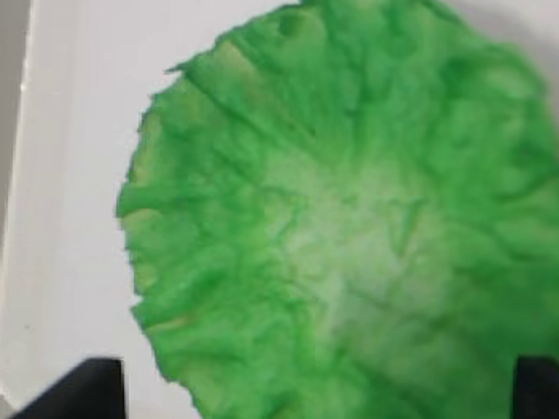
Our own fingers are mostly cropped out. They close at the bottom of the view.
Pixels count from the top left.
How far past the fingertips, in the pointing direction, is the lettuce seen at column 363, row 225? about 5.8 cm
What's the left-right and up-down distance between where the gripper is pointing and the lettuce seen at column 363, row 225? right 1.1 cm, up 1.0 cm
